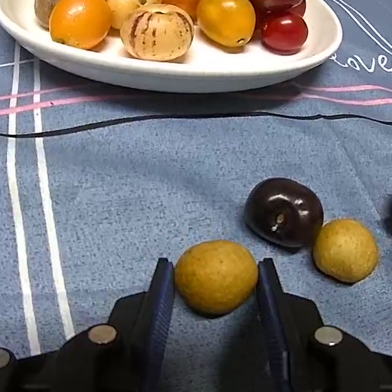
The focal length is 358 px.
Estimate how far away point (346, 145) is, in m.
0.194
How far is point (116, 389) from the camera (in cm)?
6.2
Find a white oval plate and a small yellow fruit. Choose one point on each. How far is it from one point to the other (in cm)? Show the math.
White oval plate: at (306, 65), depth ≈ 17.9 cm
Small yellow fruit: at (214, 275), depth ≈ 11.0 cm
Gap across the image ≈ 10.3 cm
Depth gap = 17.9 - 11.0 = 6.9 cm
Straight-line distance = sqrt(gap across the image^2 + depth gap^2) = sqrt(10.3^2 + 6.9^2) = 12.4 cm
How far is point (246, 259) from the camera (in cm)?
11.6
